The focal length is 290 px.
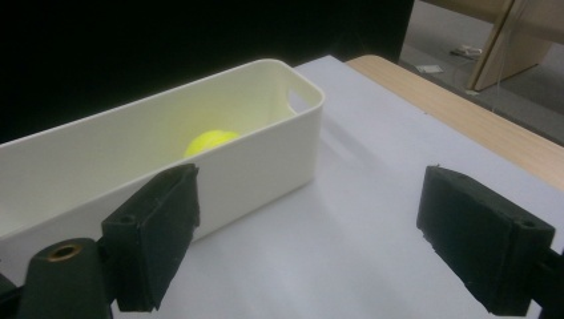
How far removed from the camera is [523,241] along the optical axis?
6.3 centimetres

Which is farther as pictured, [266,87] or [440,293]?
[266,87]

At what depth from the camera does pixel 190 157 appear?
0.189m

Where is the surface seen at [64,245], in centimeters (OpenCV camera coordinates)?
(-4.8, 1.9, 6.3)

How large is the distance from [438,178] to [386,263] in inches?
6.57

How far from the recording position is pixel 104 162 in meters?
0.251

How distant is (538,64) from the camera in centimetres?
171.5

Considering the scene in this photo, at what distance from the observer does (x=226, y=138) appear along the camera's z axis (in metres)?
0.254

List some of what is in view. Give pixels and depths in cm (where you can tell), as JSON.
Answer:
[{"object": "ball", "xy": [209, 141]}, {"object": "bin", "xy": [266, 165], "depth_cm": 23.4}]

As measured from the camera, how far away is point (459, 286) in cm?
21.6

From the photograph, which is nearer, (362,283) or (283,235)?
(362,283)

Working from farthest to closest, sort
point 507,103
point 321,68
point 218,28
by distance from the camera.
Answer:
point 507,103 → point 218,28 → point 321,68

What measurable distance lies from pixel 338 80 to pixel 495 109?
1.426 m

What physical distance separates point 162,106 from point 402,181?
23.9cm

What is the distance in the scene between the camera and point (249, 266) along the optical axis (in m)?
0.235

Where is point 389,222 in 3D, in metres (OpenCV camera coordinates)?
(0.096, 0.057, 0.258)

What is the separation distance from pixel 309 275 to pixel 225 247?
7.4 cm

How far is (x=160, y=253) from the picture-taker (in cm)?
7.1
